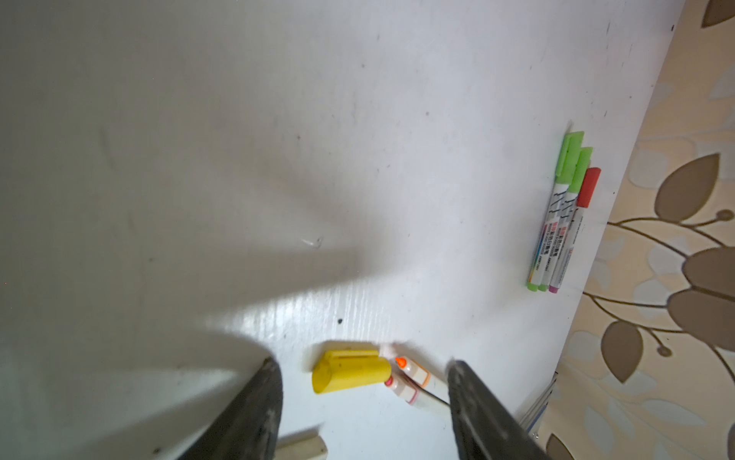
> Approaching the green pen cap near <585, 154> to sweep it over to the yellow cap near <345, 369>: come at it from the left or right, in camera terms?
Right.
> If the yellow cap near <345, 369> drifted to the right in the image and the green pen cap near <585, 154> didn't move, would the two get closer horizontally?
Yes.
